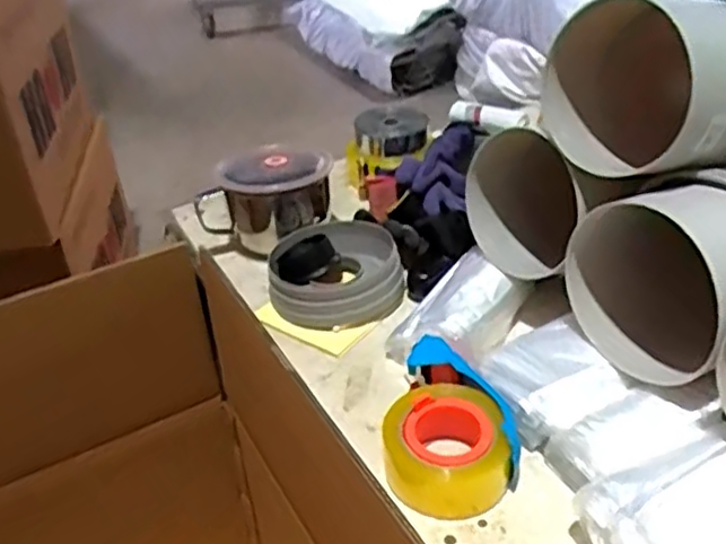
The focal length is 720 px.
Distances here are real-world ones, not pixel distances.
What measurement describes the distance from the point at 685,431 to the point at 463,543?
0.663 ft

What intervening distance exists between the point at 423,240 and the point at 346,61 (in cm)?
190.2

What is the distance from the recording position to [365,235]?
86.0 centimetres

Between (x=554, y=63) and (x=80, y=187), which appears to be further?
(x=80, y=187)

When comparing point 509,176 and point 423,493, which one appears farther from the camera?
point 509,176

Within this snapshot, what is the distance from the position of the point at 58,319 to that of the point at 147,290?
0.097 m

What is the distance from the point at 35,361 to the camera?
76.1 centimetres

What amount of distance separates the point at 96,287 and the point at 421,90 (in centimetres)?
204.0

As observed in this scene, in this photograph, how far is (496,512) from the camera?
1.956 ft

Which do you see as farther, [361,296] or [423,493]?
[361,296]

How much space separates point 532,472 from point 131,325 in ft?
1.482

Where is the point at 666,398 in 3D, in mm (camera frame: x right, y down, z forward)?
(256, 107, 623)

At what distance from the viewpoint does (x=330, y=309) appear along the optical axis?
0.781 m

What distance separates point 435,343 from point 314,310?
0.521 feet

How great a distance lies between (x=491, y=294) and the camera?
740mm

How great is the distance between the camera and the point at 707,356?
0.571 m

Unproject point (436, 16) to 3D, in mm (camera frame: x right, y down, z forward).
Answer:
(238, -831, 2368)

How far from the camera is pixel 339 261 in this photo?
0.832m

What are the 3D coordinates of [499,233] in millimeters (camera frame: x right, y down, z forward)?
(149, -43, 798)

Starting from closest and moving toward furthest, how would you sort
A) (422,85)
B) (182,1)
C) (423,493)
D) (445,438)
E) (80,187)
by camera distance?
1. (423,493)
2. (445,438)
3. (80,187)
4. (182,1)
5. (422,85)

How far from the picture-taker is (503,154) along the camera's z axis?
2.483 ft

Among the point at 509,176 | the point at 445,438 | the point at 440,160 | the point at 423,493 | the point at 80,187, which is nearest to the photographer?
the point at 423,493

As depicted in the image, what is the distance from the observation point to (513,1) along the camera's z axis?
1.222m
